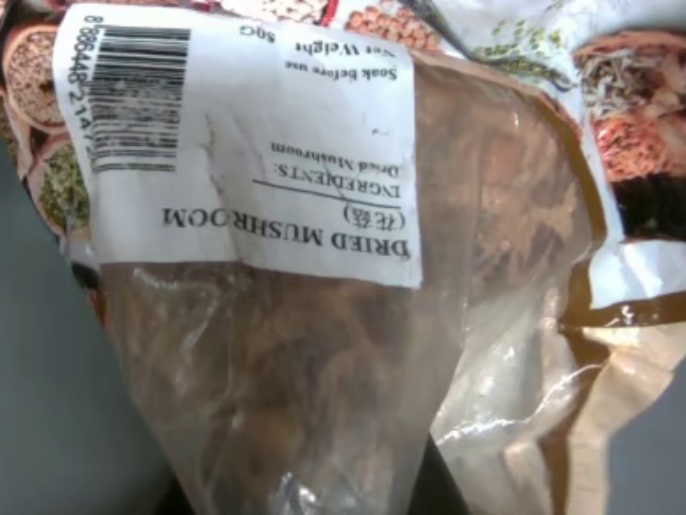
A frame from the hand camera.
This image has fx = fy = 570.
1. From pixel x=113, y=399, how far is pixel x=565, y=161? Give it in millimeters. A rough figure will do. Tell me briefly.
About 102 mm, straight-line.
2. Between pixel x=18, y=492 and pixel x=134, y=431, what's the distance? Give it in millimeters. A rough figure will do. Tell me briefly.
My estimate is 28 mm.
3. Range to pixel x=565, y=161? Give it in millimeters. A rough figure will do. Tell me briefly.
I'd say 110 mm.
4. Pixel x=113, y=399 — depth? Give it in millimeters. A rough figure will do. Tell me briefly.
Estimated at 118 mm.
